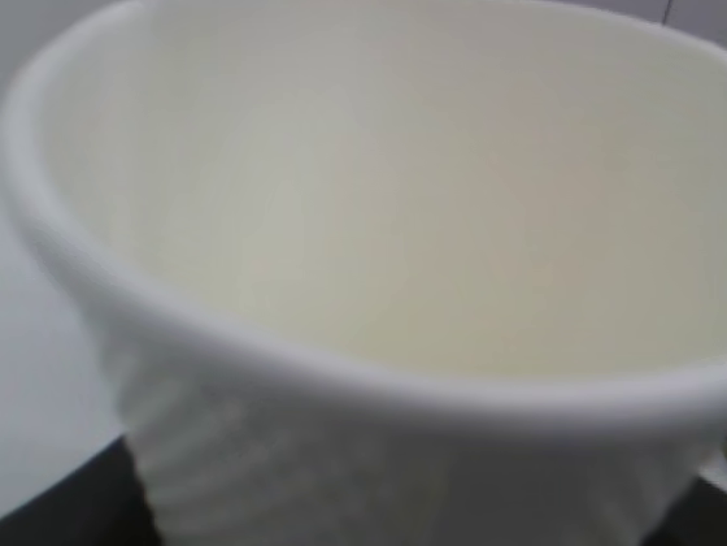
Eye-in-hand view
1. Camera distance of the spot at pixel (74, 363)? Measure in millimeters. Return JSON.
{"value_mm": 314}
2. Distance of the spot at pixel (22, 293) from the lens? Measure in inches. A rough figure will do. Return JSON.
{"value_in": 14}
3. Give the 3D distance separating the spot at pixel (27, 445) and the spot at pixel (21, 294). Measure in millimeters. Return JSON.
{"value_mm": 111}
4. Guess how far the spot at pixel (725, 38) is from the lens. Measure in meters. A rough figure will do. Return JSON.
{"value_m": 0.99}
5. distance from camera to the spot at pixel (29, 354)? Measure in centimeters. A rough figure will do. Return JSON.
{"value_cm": 32}
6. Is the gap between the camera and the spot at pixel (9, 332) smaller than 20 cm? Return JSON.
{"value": false}
